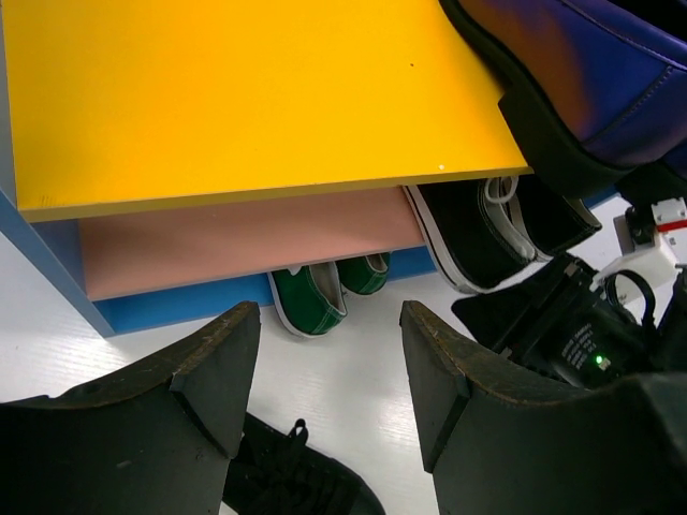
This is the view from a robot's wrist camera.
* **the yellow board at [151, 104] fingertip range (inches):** 5.6
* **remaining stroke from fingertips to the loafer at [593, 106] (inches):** 5.6
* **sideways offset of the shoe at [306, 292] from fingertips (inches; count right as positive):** -1.4
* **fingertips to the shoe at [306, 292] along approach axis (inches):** 6.5
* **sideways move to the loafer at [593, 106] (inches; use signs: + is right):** 5.9
